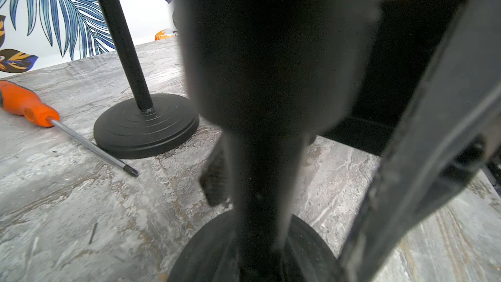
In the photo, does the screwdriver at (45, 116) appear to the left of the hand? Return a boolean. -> True
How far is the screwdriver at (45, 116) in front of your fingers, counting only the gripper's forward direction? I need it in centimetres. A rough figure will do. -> 14 cm
